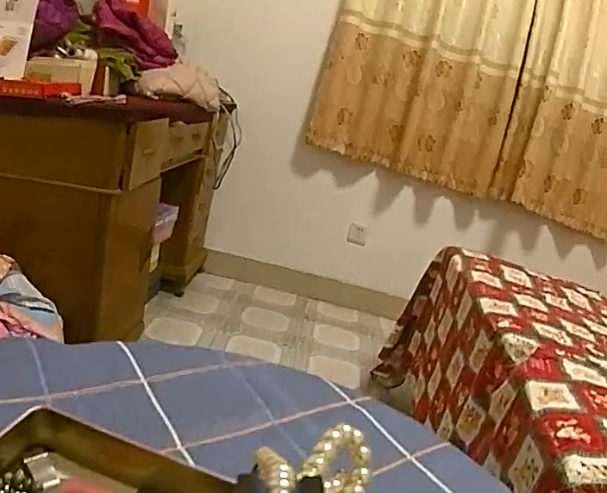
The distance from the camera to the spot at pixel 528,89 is 209.5 cm.
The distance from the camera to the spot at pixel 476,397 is 91.2 cm.
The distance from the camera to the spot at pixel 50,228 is 123.9 cm.
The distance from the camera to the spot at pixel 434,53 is 210.5 cm.
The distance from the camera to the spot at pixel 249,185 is 239.4 cm.
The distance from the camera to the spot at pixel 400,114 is 220.0 cm.
